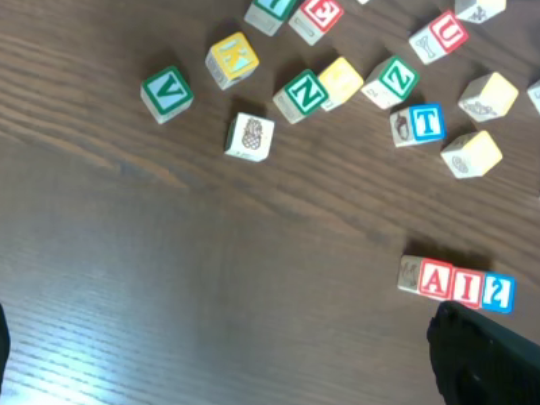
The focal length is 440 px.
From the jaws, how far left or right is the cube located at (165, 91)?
Approximately 37 mm left.

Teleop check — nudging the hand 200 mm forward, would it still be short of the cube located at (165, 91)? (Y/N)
Y

